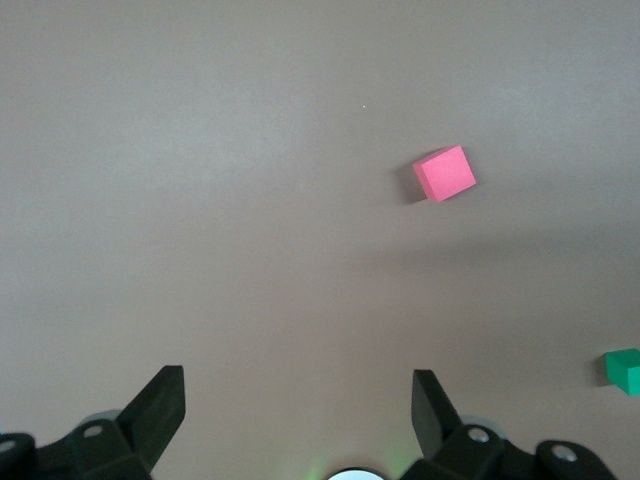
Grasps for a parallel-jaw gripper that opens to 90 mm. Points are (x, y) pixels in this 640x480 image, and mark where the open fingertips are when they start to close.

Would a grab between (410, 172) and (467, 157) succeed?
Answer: Yes

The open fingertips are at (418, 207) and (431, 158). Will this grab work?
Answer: No

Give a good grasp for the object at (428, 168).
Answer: [[426, 148], [455, 199]]

